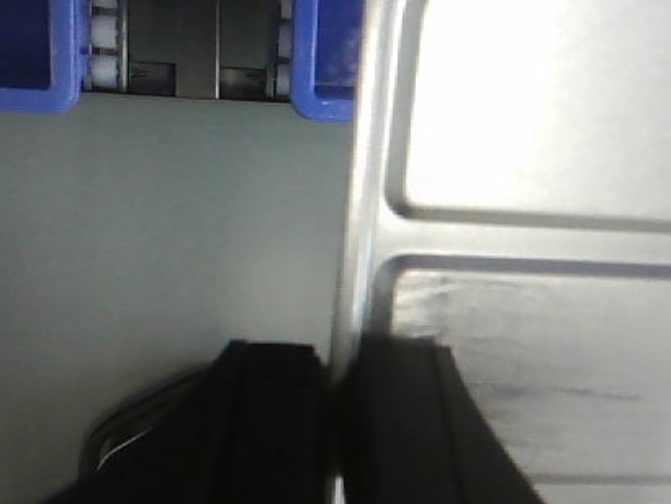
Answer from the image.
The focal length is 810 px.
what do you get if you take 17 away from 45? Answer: 45 minus 17 is 28.
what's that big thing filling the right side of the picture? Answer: it's a silver metal tray with sections divided by raised ridges.
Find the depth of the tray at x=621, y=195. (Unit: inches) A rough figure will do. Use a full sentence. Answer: From the lens, the tray at x=621, y=195 is about 5 inches away.
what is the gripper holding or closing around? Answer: the rim of the metal tray
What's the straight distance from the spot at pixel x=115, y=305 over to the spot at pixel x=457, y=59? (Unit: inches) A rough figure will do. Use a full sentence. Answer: As the crow flies, the spot at pixel x=115, y=305 to the spot at pixel x=457, y=59 is 34 inches.
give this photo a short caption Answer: gripper over the edge of a metal tray
